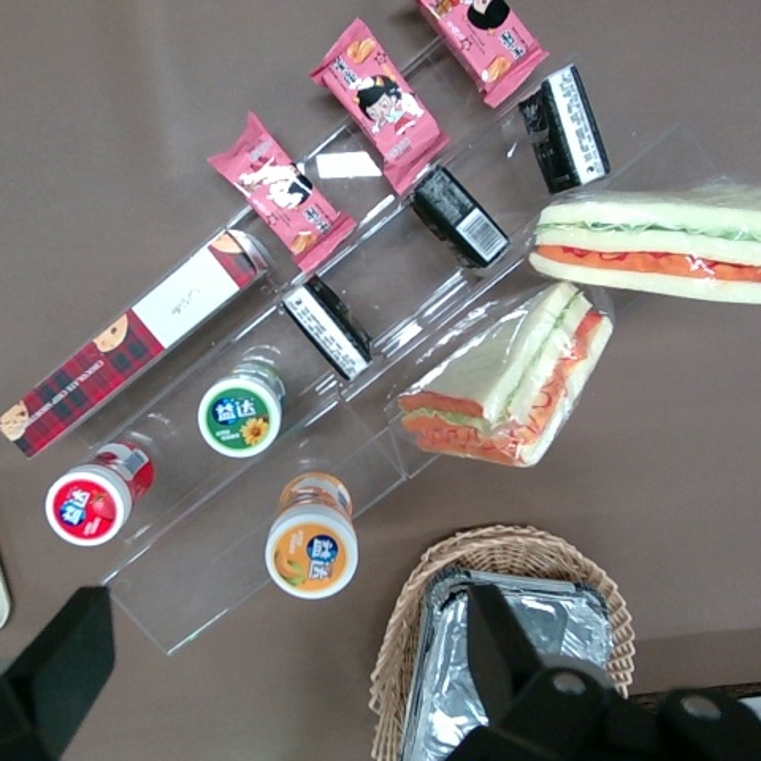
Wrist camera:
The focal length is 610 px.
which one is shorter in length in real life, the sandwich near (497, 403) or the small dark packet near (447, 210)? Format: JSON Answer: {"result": "small dark packet"}
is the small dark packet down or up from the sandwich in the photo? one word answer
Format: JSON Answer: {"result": "up"}
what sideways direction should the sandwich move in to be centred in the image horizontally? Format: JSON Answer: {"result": "left"}
